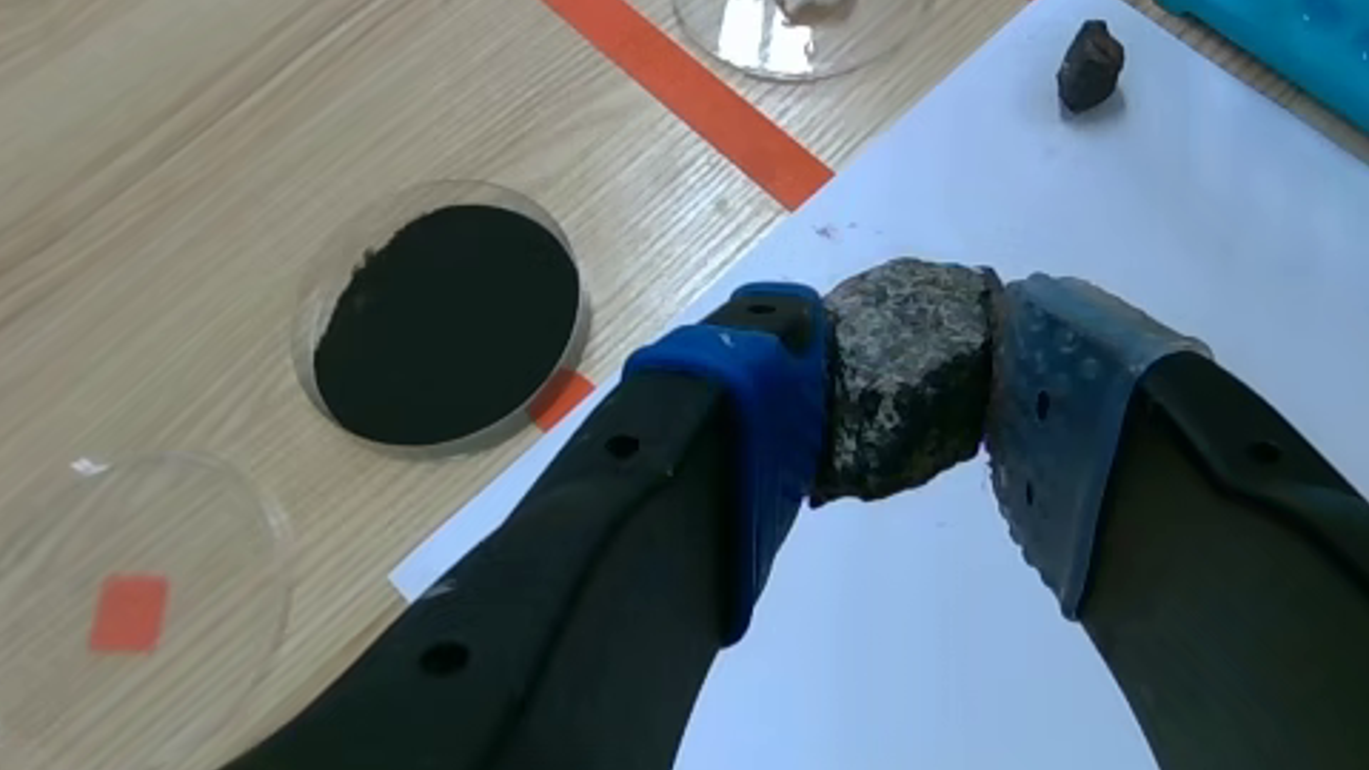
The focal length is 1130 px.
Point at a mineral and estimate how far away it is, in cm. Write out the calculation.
Position in the image: (905, 366)
Endpoints: (901, 491), (914, 257)
Size in the image = √((914 − 901)² + (491 − 257)²) = 234 px
Physical size ≈ 3.0 cm
Distance = focal length × physical size ÷ size in the image = 1130 × 3.0 ÷ 234 = 14.5 cm
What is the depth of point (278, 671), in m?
0.296
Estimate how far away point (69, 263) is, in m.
0.351
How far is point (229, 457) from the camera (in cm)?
32.2
